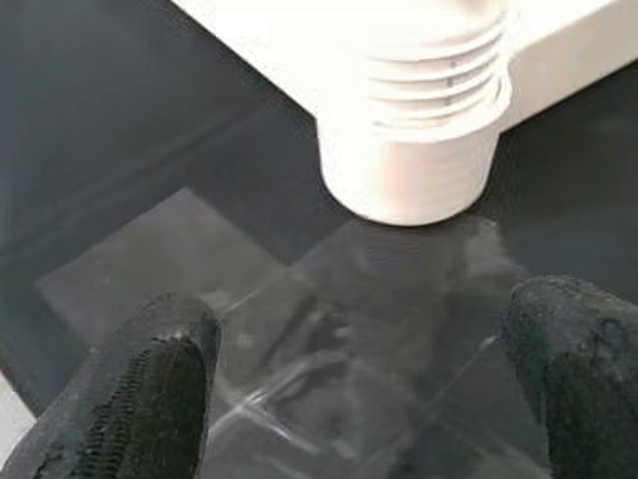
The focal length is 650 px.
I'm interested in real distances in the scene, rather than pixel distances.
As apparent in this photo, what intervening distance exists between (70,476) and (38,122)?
0.247 metres

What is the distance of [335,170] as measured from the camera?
8.52 inches

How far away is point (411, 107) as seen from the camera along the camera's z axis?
0.174 meters

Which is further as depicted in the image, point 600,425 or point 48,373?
point 48,373

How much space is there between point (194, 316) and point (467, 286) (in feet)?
0.432

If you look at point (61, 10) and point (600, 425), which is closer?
point (600, 425)

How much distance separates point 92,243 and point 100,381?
0.171 metres

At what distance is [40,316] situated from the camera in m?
0.214

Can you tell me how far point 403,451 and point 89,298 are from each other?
118 millimetres

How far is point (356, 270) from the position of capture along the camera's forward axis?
0.212m

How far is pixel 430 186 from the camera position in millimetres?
201

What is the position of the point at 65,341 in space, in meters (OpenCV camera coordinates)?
(-0.082, 0.034, 0.208)

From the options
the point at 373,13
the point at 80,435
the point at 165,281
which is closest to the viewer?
the point at 80,435

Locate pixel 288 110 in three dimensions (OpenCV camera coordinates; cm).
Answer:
(-1.2, -5.3, 26.5)

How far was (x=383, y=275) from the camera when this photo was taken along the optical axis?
0.689ft

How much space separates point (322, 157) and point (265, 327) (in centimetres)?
6.3

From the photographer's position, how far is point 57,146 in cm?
26.7

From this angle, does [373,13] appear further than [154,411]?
Yes

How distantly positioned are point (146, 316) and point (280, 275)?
0.128m

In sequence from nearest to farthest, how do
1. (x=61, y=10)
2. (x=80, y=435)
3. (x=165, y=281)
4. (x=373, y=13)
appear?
(x=80, y=435), (x=373, y=13), (x=165, y=281), (x=61, y=10)

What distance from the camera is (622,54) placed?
0.253 metres

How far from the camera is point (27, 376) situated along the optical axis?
19.6 cm

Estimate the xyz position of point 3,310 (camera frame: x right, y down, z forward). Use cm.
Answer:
(-10.7, 2.4, 21.6)
